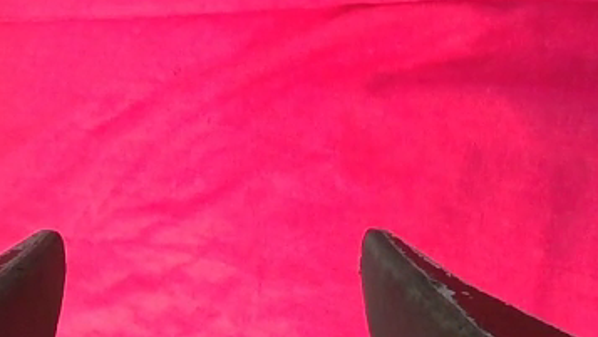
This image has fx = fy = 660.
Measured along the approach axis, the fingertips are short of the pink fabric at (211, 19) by 13.8 centimeters.
